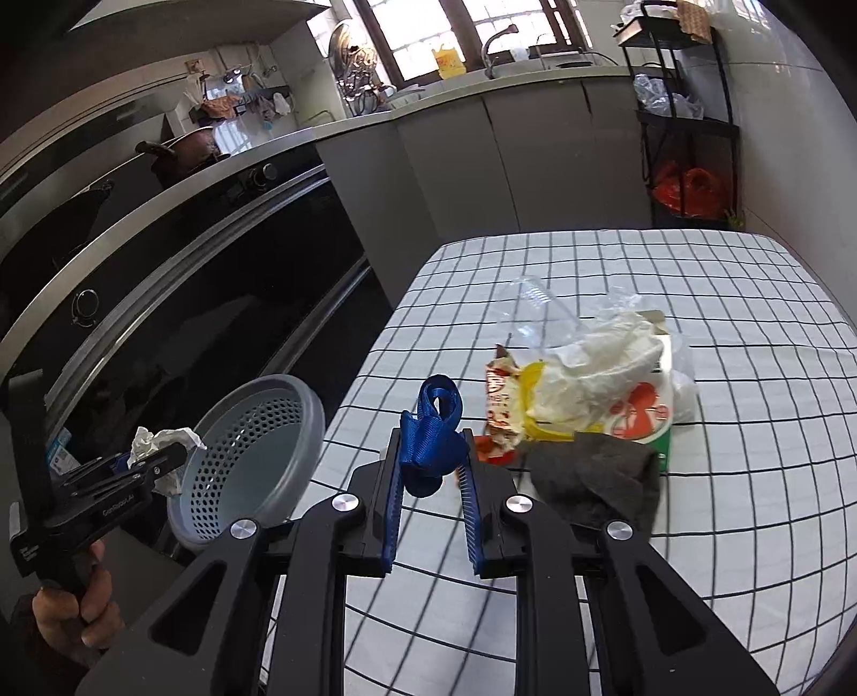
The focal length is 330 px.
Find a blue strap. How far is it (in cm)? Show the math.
Position in the image: (433, 448)
Edge pixels: (400, 440), (457, 432)
Apparent size = √((457 − 400)² + (440 − 432)²) = 58 px
Real size ≈ 1.9 cm
Depth = focal length × real size / apparent size = 330 × 1.9 / 58 = 10.8 cm
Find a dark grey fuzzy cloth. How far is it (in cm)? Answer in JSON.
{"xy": [596, 479], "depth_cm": 16.4}
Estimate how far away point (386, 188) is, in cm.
98.6
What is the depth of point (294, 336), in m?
0.687
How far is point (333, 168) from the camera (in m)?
0.761
